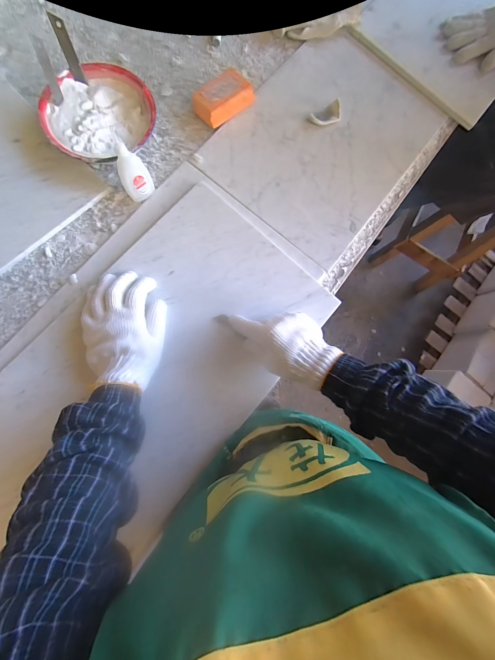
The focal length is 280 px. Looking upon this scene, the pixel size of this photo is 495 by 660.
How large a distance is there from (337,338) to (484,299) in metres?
0.611

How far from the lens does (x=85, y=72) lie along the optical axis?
42.3 cm

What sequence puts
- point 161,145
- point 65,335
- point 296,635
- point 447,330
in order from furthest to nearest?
1. point 447,330
2. point 161,145
3. point 65,335
4. point 296,635

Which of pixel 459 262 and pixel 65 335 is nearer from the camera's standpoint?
pixel 65 335

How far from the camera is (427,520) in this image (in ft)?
0.589

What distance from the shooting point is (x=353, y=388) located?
31.4cm

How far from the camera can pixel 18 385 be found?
0.383 meters

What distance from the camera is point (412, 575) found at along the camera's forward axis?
146 millimetres

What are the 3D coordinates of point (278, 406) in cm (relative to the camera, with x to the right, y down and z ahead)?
(12.6, 30.9, 111.7)

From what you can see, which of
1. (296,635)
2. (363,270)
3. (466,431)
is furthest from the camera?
(363,270)

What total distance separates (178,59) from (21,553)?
710 millimetres

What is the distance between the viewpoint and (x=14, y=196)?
1.389 ft

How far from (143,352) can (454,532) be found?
0.345m

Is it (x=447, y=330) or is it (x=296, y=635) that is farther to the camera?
(x=447, y=330)

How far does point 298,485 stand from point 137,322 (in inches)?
10.93

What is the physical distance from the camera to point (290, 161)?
0.481m

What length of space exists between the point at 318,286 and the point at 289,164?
22.4 centimetres

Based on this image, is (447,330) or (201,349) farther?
(447,330)

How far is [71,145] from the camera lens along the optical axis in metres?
0.410

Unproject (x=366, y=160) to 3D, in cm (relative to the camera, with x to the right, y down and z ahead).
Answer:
(21.4, -30.4, 49.6)

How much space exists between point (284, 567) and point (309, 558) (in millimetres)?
16

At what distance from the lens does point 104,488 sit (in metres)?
0.257

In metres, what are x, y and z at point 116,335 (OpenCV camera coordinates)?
(-0.171, 0.007, 0.360)
